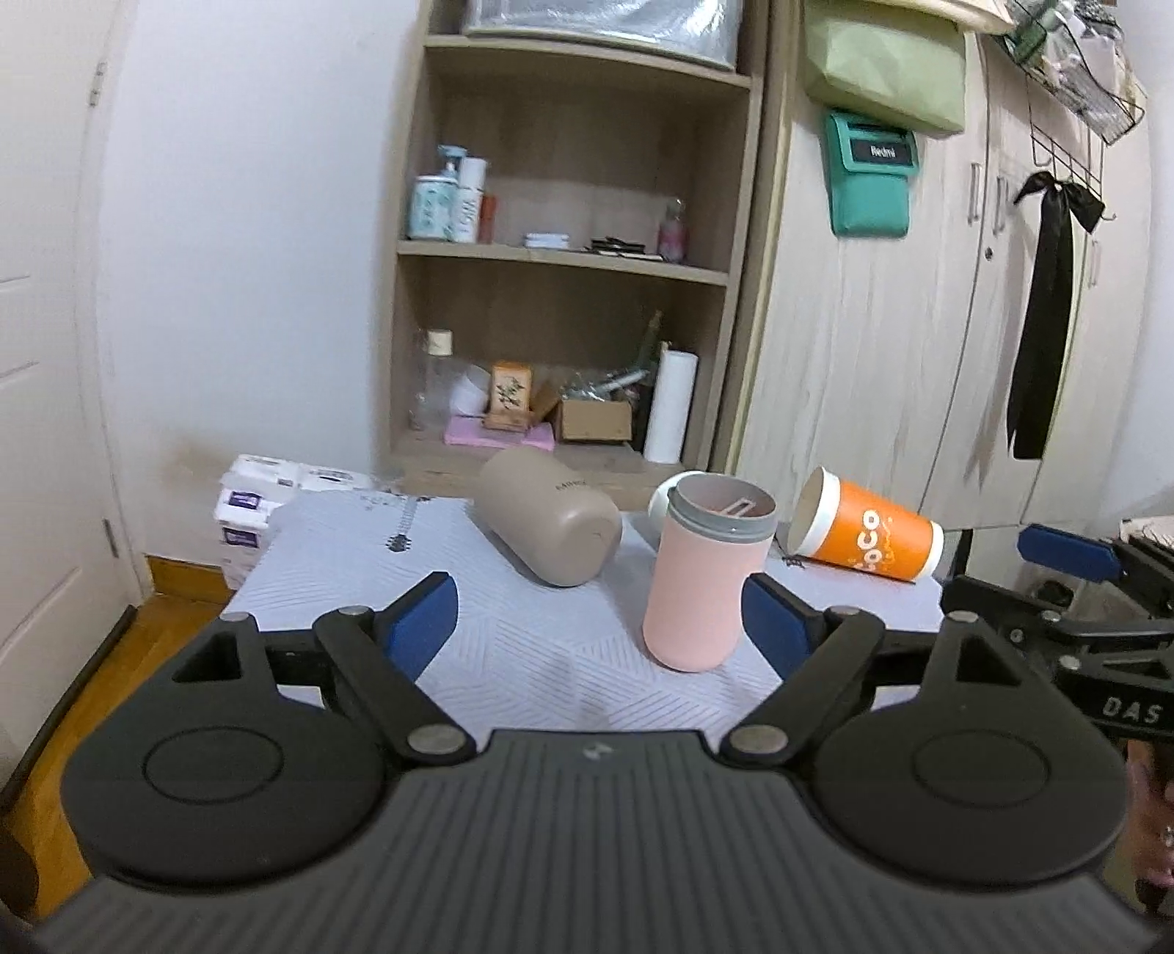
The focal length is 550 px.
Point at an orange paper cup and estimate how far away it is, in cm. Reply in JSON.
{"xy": [841, 525], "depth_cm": 42.3}
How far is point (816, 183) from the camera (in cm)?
62.8
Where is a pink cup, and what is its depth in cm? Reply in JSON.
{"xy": [723, 521], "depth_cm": 27.1}
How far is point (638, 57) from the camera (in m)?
0.60
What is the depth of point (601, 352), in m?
1.03
